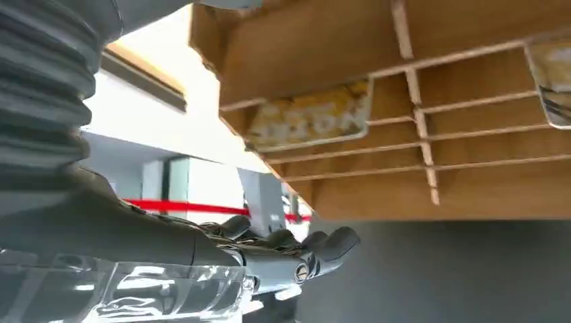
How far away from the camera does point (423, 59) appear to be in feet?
0.374

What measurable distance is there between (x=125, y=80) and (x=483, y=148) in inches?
10.66

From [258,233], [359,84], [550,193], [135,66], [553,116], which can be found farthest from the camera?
[258,233]

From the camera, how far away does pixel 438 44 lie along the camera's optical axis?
113mm

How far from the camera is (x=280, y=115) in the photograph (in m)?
0.136

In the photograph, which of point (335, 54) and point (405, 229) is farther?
point (405, 229)

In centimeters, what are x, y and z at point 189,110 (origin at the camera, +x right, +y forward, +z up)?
(-11.9, 36.1, 6.7)

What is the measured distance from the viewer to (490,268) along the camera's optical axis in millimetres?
221

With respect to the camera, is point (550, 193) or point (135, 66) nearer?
point (550, 193)

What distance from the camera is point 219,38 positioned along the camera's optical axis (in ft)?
0.548

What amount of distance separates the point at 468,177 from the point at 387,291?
0.118 metres

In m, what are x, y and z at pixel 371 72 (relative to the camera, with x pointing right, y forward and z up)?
(0.036, 0.124, 0.039)

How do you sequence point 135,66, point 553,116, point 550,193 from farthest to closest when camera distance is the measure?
point 135,66, point 550,193, point 553,116

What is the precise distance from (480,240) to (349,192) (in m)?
0.110

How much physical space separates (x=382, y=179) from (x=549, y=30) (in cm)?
15.1

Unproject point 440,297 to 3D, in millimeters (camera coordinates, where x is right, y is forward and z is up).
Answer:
(123, 231, -107)

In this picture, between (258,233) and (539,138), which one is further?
(258,233)

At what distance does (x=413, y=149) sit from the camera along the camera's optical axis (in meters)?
0.181

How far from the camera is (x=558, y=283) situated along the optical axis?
20.0 centimetres

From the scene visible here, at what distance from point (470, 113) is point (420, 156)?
3.9 centimetres

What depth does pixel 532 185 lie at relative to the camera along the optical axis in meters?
0.190

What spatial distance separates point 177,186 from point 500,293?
3.513 m

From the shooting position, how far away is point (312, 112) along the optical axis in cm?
12.7
